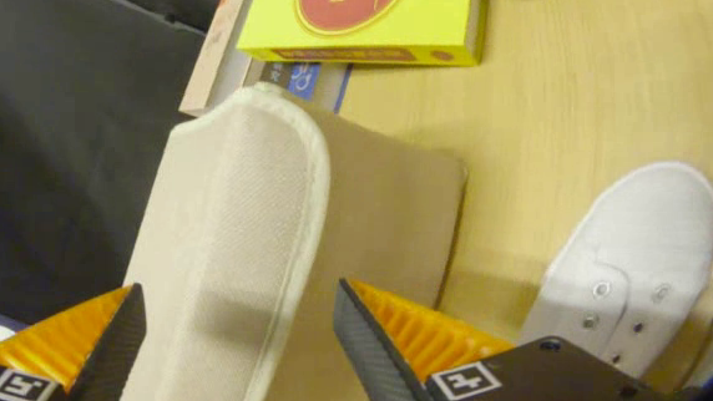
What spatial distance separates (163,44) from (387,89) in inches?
29.74

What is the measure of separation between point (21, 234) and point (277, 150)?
1.06 m

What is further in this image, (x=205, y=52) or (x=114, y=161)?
(x=114, y=161)

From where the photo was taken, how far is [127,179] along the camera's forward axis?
90.2 cm

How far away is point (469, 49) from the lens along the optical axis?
0.26 metres

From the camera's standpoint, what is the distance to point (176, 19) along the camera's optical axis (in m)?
0.81

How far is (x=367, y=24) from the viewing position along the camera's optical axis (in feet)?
0.98

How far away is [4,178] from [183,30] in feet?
2.17

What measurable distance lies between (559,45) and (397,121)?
15.7 cm

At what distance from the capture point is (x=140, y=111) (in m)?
0.86

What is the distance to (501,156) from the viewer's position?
0.26 meters

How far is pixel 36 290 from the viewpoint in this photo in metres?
0.85

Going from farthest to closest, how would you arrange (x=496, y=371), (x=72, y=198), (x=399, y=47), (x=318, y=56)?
(x=72, y=198) → (x=318, y=56) → (x=399, y=47) → (x=496, y=371)

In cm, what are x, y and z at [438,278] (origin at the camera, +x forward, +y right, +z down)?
(25.6, 5.5, 6.0)

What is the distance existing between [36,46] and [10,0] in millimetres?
171

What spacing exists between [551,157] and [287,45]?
0.27 metres

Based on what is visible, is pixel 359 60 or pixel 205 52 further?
pixel 205 52

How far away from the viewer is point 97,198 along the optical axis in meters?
0.88

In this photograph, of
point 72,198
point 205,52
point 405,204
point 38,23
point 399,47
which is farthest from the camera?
point 72,198

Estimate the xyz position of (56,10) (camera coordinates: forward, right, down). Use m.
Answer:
(0.659, -0.710, -0.504)

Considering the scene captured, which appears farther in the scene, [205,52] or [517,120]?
[205,52]

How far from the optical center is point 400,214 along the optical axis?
215 millimetres

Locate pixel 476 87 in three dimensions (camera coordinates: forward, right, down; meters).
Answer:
(0.278, 0.092, -0.088)
